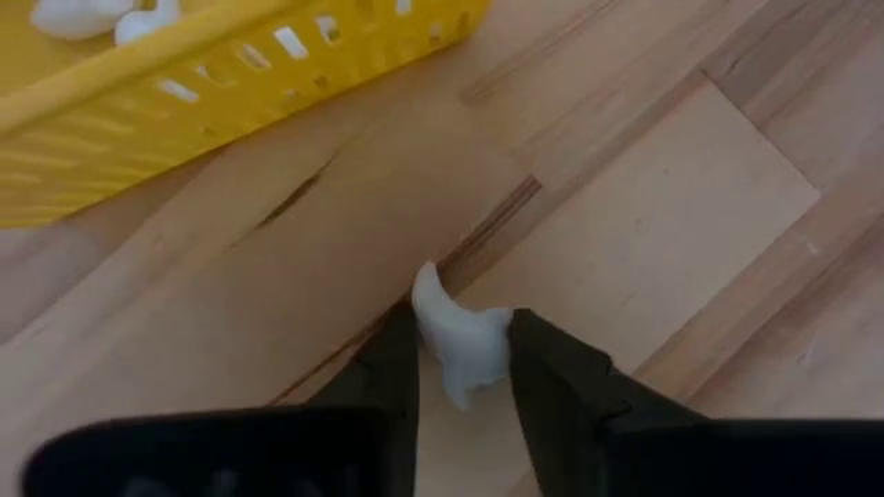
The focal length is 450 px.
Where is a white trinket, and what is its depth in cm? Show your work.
Location: (463, 344)
Endpoints: (427, 343), (511, 309)
Span in the image = √((511 − 427)² + (343 − 309)²) = 91 px
Physical span ≈ 2.2 cm
Distance from the camera = focal length × physical span ÷ span in the image = 450 × 2.2 ÷ 91 = 10.9 cm
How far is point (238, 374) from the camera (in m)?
0.109
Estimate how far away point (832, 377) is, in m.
0.109
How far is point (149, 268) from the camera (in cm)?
11.0
